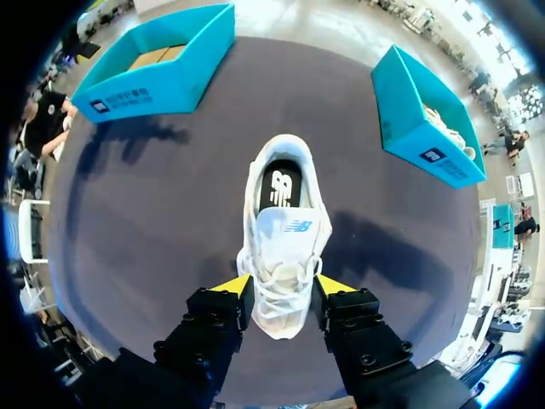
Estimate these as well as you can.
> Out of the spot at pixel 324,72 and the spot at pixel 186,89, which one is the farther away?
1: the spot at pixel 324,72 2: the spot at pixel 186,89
1
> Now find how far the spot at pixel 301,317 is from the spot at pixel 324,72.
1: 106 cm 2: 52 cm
2
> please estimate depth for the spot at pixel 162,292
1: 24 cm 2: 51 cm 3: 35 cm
1
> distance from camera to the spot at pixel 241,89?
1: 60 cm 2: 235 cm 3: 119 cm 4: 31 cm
4
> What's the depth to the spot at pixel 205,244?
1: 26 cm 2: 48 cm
1
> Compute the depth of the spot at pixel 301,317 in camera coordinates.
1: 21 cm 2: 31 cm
1
